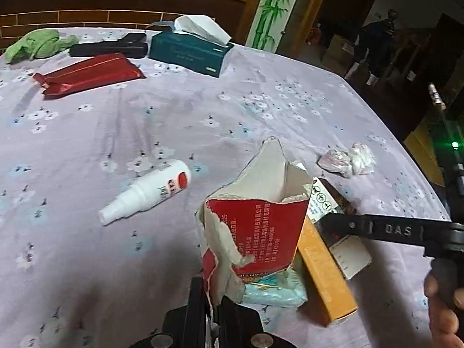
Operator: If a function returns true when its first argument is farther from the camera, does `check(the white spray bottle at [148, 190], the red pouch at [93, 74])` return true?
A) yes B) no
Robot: B
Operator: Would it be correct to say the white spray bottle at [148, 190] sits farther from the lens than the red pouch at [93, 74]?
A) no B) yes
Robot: A
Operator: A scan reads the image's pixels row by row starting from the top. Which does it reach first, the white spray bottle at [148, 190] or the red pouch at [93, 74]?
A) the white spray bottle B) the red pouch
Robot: B
